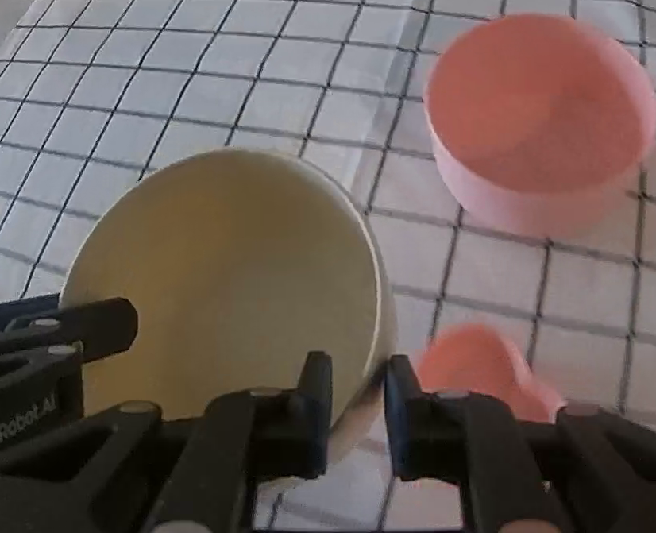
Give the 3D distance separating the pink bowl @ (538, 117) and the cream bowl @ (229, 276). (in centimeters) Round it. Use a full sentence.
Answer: The Euclidean distance from the pink bowl @ (538, 117) to the cream bowl @ (229, 276) measures 20cm.
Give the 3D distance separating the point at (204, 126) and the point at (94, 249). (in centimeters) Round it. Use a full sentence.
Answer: The Euclidean distance from the point at (204, 126) to the point at (94, 249) measures 19cm.
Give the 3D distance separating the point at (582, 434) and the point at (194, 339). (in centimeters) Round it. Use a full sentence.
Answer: The Euclidean distance from the point at (582, 434) to the point at (194, 339) measures 13cm.
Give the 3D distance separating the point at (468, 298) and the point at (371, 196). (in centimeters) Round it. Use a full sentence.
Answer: The Euclidean distance from the point at (468, 298) to the point at (371, 196) measures 8cm.
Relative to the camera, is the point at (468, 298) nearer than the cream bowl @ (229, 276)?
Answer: no
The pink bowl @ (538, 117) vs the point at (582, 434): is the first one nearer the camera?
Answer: no
